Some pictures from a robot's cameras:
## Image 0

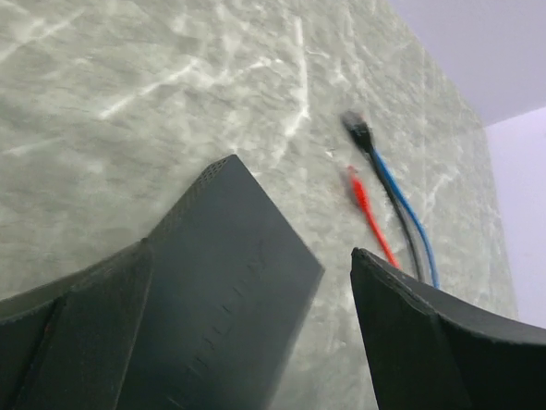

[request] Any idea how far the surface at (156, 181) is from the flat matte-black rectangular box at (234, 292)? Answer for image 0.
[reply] Approx. 7.2 cm.
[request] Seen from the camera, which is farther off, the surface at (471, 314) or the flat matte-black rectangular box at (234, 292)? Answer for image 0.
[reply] The flat matte-black rectangular box at (234, 292).
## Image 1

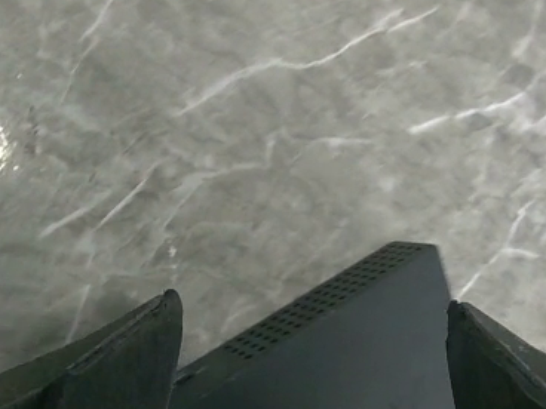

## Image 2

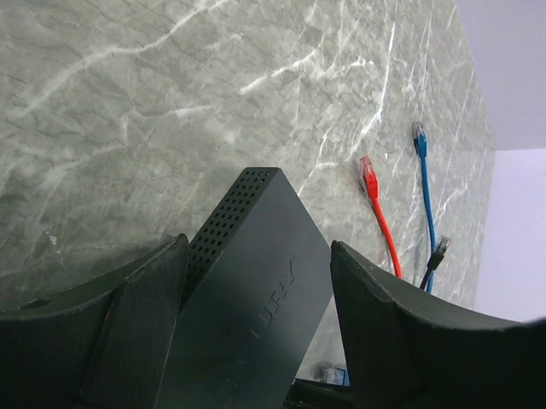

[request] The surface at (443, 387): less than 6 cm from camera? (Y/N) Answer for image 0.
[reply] N.
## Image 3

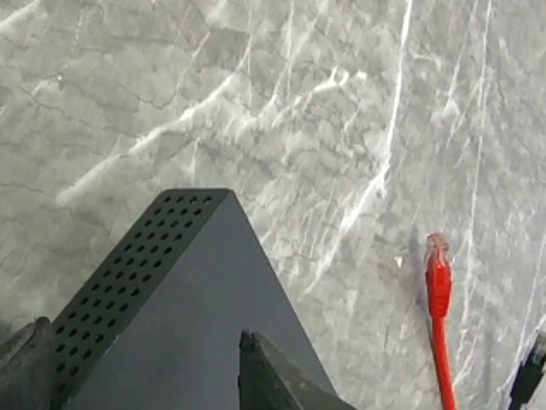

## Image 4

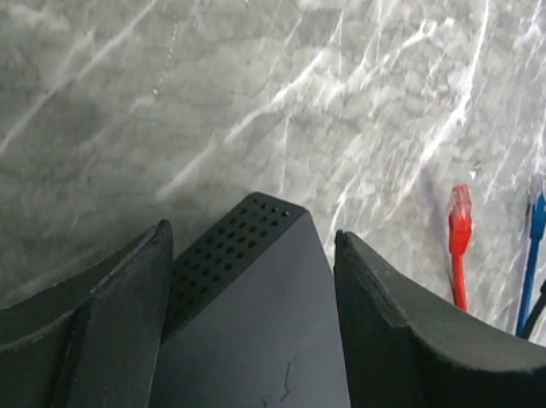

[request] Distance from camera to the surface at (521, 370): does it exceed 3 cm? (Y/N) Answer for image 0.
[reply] Y.
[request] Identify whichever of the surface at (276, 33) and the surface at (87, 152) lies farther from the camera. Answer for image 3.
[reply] The surface at (276, 33).
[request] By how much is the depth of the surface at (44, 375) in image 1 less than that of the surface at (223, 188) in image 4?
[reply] 7.9 cm.
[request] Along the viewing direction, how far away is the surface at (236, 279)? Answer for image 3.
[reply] Approx. 19.0 cm.
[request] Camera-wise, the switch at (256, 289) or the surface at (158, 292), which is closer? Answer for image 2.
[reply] The surface at (158, 292).
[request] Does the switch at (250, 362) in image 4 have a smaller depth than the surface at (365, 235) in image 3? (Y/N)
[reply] Y.
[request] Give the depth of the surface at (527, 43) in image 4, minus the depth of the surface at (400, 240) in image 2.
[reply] -7.5 cm.
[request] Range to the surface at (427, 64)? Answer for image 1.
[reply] Approx. 25.1 cm.
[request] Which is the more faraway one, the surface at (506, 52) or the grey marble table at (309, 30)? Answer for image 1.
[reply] The surface at (506, 52).
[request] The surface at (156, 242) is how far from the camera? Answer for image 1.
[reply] Approx. 19.0 cm.
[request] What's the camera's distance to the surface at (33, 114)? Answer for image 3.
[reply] Approx. 16.1 cm.
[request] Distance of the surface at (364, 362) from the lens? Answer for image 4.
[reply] Approx. 10.4 cm.
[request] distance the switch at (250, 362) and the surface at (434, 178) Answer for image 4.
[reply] Approx. 14.7 cm.
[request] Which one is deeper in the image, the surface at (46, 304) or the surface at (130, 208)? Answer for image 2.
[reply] The surface at (130, 208).
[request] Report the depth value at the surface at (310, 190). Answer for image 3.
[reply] Approx. 26.3 cm.
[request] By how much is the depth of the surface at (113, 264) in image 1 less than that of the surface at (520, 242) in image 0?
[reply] 55.2 cm.
